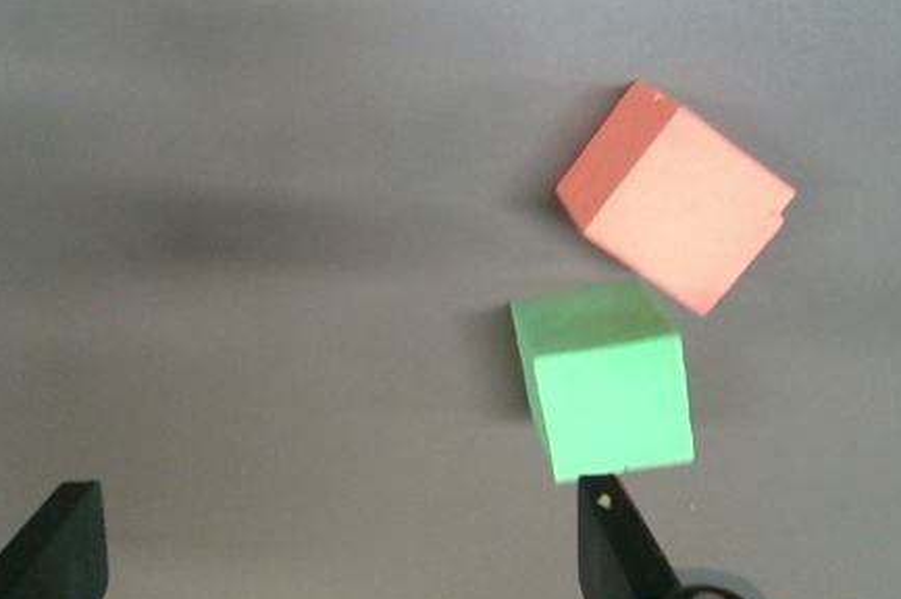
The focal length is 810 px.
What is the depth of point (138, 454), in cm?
40.1
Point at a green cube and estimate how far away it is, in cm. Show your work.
Pixel: (604, 381)
Endpoints: (588, 289), (625, 470)
Size in pixels = √((625 - 588)² + (470 - 289)²) = 185 px
Actual size ≈ 7.8 cm
Depth = focal length × actual size / size in pixels = 810 × 7.8 / 185 = 34.2 cm
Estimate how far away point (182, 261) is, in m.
0.370
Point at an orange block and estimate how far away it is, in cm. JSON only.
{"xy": [677, 198], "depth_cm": 29.7}
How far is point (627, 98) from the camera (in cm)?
33.7
